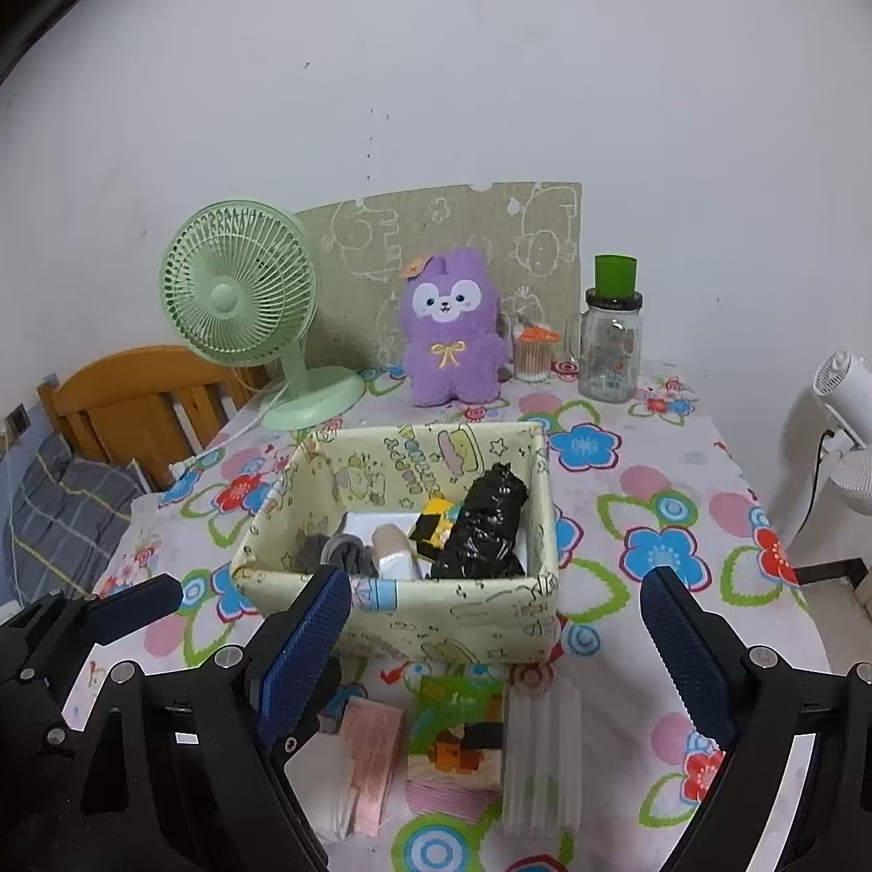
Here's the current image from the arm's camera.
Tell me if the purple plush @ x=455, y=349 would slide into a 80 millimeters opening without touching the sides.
no

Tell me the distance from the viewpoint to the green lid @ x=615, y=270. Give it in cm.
42.9 centimeters

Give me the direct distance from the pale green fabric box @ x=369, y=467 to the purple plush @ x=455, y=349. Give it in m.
0.229 meters

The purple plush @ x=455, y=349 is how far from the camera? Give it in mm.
503 millimeters

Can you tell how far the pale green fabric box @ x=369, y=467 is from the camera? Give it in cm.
33.3 centimeters

